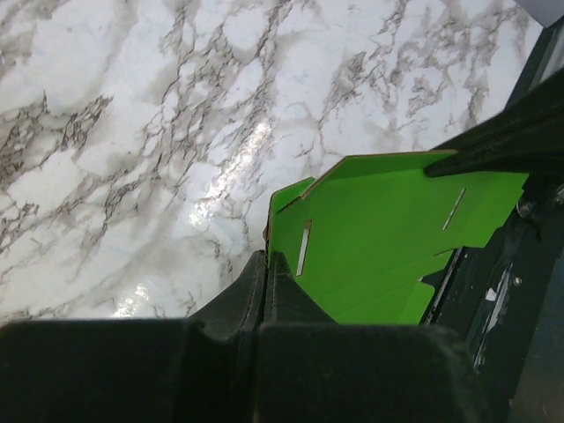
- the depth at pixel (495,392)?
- 0.380 m.
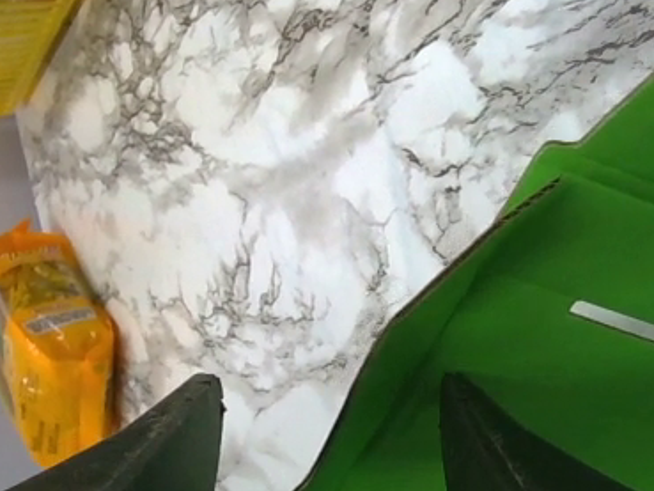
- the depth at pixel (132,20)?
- 0.416 m.
